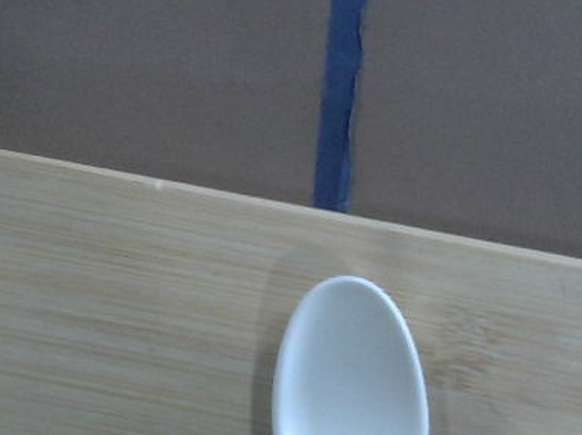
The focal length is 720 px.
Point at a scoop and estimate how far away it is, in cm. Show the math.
Position in the image: (348, 397)
Endpoints: (274, 428), (428, 428)
Span in the image = 428 - 274 = 154 px
Actual span ~ 3.3 cm
Distance = focal length * actual span / span in the image = 720 * 3.3 / 154 = 15.4 cm
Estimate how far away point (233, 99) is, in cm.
18.6
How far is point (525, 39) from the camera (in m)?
0.186
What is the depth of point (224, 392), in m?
0.163
